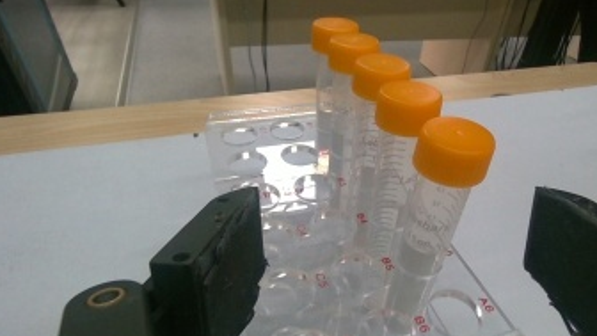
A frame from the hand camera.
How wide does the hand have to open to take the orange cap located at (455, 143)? 20 mm
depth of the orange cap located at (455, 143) 101 mm
